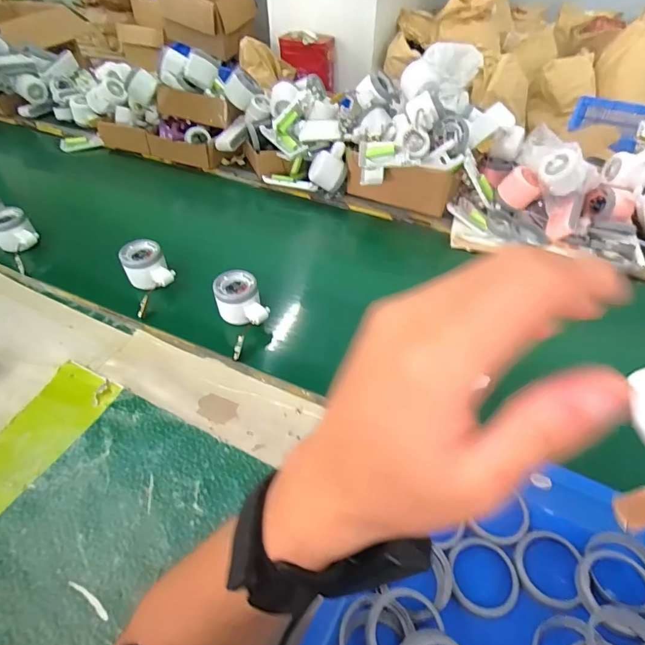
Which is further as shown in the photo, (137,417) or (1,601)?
(137,417)

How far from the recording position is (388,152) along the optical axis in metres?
0.690

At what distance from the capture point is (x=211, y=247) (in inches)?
51.29

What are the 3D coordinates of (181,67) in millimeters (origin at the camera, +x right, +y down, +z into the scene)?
(-284, -512, 860)

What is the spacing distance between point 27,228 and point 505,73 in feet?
7.794

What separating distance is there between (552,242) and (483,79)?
2001 millimetres

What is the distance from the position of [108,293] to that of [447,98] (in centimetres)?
205.7

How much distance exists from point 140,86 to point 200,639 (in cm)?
94.8

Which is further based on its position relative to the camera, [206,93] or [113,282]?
[113,282]

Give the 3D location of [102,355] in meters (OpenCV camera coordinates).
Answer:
(-0.276, 0.042, 0.522)

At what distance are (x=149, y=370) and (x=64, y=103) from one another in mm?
885

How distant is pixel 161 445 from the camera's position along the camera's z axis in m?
0.442

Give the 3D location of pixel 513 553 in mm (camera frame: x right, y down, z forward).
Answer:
(166, 201, 355)

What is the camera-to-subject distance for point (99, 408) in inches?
18.46

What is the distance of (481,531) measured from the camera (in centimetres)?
36.6

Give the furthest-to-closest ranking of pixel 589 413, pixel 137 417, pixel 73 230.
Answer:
pixel 73 230, pixel 137 417, pixel 589 413

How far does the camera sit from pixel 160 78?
2.842 ft

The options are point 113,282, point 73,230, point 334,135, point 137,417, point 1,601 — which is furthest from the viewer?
point 113,282

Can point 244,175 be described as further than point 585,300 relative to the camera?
Yes

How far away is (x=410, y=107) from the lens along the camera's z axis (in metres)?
0.718

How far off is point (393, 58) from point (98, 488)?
2.758m

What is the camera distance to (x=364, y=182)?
2.410ft

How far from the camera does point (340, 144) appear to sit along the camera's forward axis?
774 mm
